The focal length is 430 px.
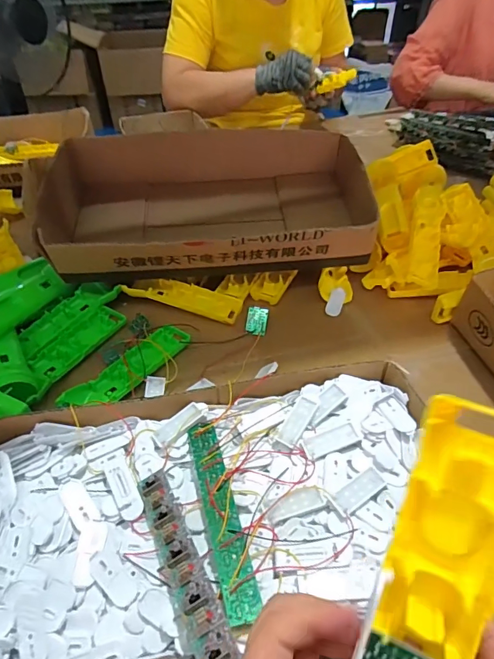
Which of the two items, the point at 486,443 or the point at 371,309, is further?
the point at 371,309

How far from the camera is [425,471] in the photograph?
17.8 cm

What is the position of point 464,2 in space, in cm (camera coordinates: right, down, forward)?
(56.4, -85.0, 111.0)

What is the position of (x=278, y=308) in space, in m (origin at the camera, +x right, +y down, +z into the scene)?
(0.042, -0.029, 0.583)

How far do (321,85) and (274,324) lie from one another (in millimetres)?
640

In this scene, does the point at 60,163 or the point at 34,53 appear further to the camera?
the point at 34,53

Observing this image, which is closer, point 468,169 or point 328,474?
point 328,474

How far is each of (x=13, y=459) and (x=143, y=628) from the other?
18.6cm

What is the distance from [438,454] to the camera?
0.18 m

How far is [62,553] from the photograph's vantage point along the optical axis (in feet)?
1.11

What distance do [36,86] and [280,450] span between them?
69.52 inches

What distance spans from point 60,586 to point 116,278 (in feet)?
1.28

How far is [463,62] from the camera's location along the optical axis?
1.19 meters

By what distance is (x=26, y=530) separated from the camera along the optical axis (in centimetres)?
34.5

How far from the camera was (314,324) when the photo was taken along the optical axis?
1.852 feet

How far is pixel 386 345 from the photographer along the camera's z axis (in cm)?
53.8

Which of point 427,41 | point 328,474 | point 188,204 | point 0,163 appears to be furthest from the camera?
point 427,41

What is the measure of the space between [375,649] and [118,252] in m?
0.46

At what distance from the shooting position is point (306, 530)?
13.42 inches

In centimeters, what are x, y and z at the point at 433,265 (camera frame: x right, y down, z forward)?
(24.4, -8.3, 55.7)

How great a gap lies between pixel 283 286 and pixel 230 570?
0.38 meters

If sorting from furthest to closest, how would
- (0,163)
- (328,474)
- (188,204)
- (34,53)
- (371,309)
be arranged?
(34,53) → (0,163) → (188,204) → (371,309) → (328,474)

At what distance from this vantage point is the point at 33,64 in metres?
1.55
